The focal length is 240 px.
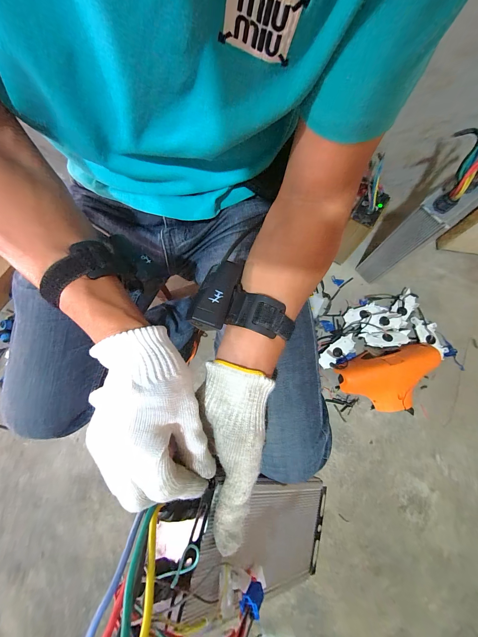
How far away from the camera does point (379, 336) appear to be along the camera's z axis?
74.9cm

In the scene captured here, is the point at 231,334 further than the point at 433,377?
No

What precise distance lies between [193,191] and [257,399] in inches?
9.60

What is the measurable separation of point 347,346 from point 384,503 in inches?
16.39

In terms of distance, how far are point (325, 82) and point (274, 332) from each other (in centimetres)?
19.2

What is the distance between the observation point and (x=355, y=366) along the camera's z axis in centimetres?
74.4

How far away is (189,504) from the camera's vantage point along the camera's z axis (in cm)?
21.9

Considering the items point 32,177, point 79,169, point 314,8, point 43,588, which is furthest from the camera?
point 43,588

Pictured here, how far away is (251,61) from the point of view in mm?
168

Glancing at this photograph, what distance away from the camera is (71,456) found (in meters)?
0.690

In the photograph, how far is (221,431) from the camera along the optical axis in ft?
0.720

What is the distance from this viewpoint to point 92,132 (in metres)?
0.211

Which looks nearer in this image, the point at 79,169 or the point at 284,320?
the point at 284,320

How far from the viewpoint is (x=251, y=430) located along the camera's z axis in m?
0.217

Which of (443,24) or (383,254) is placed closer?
(443,24)

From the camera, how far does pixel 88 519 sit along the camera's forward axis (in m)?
0.641

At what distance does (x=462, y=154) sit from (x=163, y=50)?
0.796 m

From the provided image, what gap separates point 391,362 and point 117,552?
87.9 cm

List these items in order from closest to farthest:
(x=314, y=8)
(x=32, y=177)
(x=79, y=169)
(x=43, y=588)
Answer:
(x=314, y=8) < (x=32, y=177) < (x=79, y=169) < (x=43, y=588)

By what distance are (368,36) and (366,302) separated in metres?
0.753

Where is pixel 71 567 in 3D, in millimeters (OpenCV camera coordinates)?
(-420, 623, 608)

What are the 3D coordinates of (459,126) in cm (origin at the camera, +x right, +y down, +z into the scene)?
(50.5, -44.0, 55.8)

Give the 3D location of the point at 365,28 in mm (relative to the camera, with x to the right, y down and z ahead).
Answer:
(74, -170, 143)
